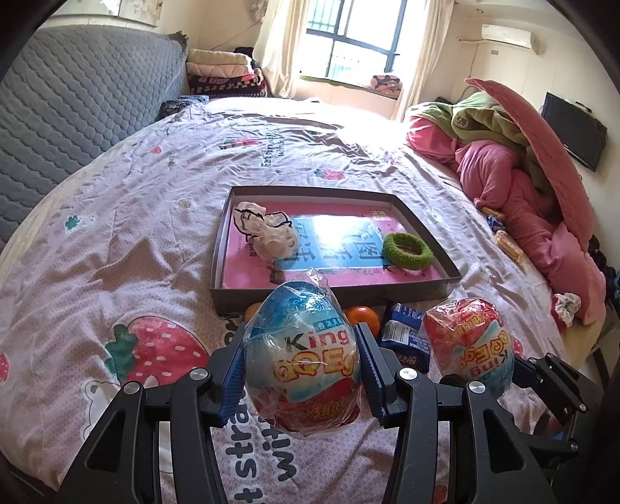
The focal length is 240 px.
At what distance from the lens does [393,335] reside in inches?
8.37

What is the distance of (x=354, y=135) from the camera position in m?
0.788

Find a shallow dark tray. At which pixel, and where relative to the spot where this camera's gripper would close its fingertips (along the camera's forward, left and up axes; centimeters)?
(381,292), offset (11.6, -8.1, 0.6)

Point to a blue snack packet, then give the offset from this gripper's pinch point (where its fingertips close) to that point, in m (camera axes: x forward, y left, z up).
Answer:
[405,335], offset (0.083, -0.097, -0.034)

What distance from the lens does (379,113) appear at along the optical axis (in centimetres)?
249.9

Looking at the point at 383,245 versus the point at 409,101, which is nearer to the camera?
the point at 383,245

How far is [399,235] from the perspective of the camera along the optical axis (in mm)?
337

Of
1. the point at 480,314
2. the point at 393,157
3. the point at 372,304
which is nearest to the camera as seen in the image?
the point at 480,314

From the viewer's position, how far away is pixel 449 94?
2251 mm

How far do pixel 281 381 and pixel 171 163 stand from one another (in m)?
0.544

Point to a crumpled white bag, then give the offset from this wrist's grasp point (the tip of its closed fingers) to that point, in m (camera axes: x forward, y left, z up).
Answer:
(267, 232), offset (0.113, 0.039, 0.069)

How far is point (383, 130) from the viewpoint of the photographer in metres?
0.947

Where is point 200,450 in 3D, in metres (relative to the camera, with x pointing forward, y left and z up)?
(0.043, 0.027, -0.047)

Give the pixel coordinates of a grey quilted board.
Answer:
(78, 108)

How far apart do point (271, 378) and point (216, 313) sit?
164mm

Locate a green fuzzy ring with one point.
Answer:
(407, 252)

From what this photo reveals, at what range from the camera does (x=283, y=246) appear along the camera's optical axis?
0.834 feet

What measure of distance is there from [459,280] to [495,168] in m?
0.556

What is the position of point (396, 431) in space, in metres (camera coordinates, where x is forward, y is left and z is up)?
(0.161, -0.079, -0.144)

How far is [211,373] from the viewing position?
78mm

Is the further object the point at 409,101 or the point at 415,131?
the point at 409,101

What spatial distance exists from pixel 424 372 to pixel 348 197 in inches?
12.51

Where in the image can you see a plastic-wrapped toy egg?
(306, 372)
